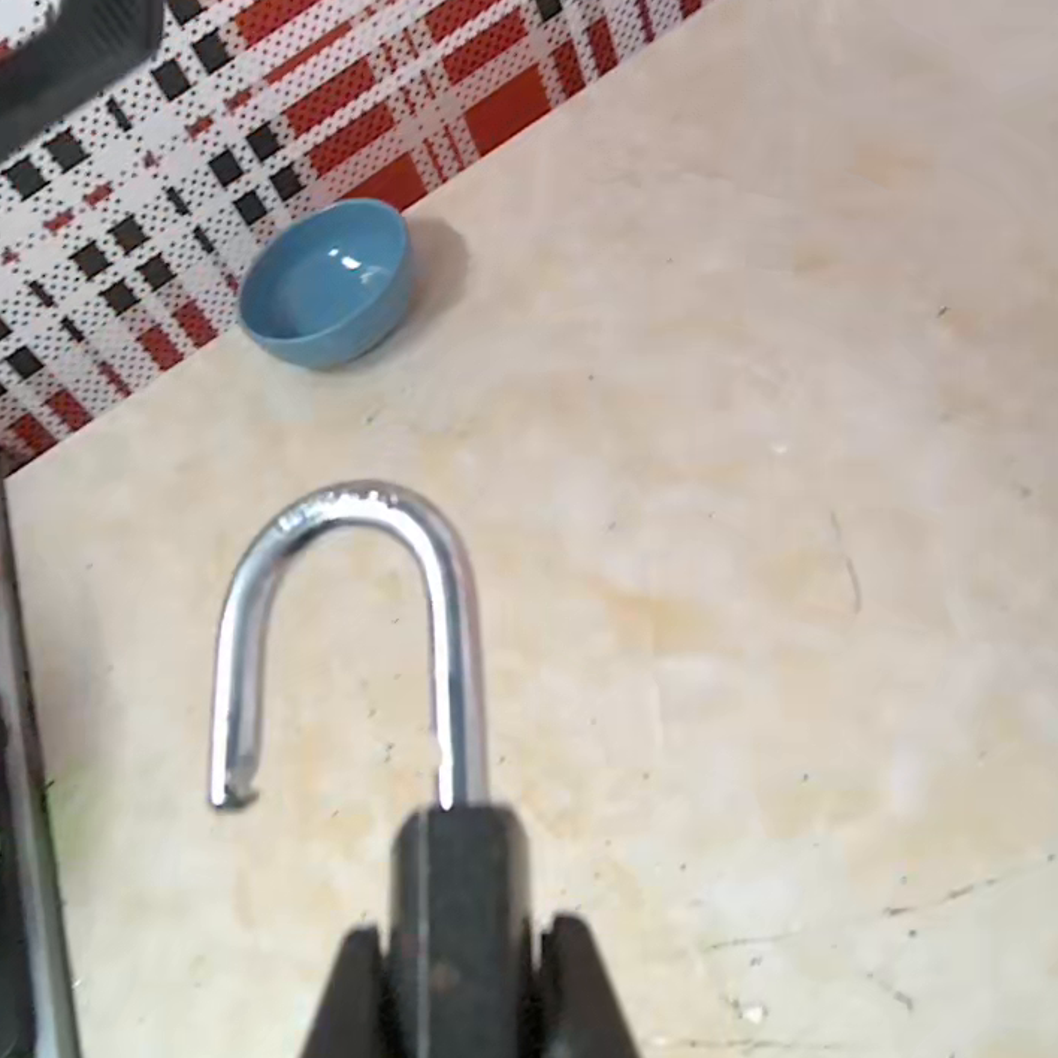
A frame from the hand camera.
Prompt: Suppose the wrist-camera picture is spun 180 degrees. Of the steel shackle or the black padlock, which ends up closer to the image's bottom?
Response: the steel shackle

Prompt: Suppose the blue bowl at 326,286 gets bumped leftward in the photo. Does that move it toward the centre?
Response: no

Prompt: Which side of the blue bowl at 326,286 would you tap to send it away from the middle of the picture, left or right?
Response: right

